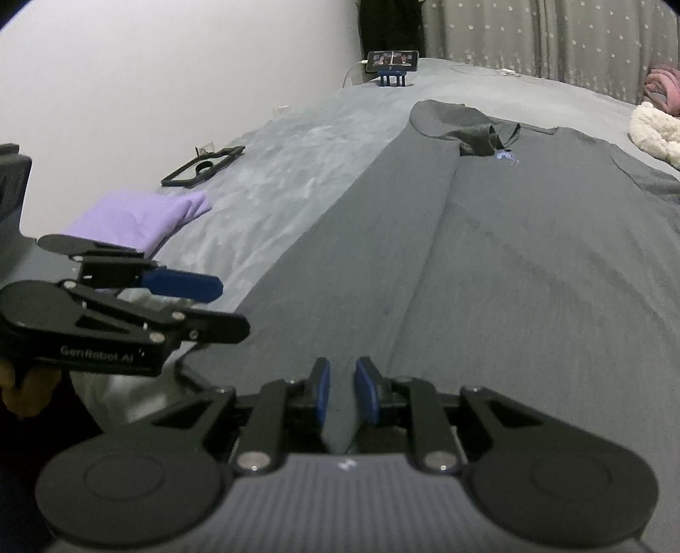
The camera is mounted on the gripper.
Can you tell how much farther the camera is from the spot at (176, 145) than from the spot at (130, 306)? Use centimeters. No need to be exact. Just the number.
86

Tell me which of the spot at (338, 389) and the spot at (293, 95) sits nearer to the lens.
spot at (338, 389)

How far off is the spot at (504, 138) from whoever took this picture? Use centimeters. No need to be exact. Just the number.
37

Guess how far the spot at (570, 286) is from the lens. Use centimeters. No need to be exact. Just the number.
17

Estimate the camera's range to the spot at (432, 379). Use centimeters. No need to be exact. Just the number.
15

